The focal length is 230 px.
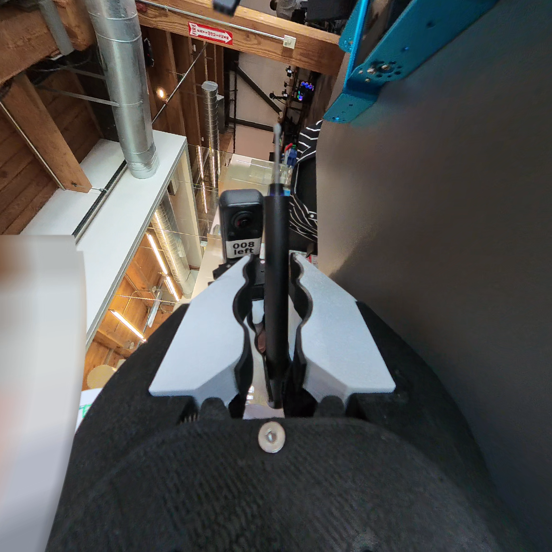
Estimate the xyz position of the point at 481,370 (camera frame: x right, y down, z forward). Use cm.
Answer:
(5.8, 2.7, 6.6)

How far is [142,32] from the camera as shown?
3.751m

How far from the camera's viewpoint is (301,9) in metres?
4.367

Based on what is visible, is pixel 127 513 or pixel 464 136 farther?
pixel 464 136

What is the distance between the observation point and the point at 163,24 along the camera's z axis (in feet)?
7.929

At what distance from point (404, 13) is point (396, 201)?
0.071 meters

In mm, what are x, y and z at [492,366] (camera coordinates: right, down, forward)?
(59, 25, 63)

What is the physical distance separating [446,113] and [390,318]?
0.089m

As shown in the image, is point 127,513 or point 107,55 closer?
point 127,513

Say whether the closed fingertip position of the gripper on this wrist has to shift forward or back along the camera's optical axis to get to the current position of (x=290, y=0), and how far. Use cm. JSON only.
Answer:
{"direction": "forward", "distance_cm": 425.0}

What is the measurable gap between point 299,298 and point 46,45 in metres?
2.906

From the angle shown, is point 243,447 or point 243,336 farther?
point 243,336

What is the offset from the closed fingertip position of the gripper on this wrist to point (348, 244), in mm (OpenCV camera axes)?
(56, -10, 19)

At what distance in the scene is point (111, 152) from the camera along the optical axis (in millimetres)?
3125

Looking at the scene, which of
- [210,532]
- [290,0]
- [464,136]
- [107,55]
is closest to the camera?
[210,532]

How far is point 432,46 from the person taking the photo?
0.338 feet

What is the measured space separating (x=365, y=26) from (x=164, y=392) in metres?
0.214

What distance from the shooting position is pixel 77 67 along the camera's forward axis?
2383mm

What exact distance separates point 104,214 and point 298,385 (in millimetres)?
3232

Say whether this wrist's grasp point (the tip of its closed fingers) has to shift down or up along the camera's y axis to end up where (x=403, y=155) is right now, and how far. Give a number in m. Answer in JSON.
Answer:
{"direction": "up", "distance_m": 0.049}

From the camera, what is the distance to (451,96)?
9.3 centimetres

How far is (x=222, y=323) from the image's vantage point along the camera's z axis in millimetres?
84

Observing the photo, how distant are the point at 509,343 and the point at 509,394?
0.012 metres

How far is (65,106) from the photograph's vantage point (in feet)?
8.492

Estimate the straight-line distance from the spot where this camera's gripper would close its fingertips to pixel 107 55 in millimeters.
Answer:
2995

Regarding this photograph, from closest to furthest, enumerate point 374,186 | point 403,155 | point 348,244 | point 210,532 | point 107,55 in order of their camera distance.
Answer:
point 210,532, point 403,155, point 374,186, point 348,244, point 107,55

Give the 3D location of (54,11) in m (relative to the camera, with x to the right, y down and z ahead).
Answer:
(-1.640, -1.955, 1.714)
